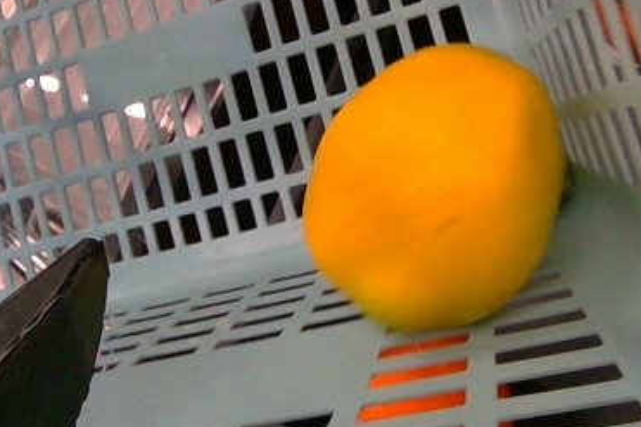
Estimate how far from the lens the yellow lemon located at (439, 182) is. Roughly 17.9cm.
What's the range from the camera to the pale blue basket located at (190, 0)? Roughly 32.3cm.
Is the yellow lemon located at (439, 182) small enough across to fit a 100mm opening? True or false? True.
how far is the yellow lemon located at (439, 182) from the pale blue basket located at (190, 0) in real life Roughly 18.5cm.
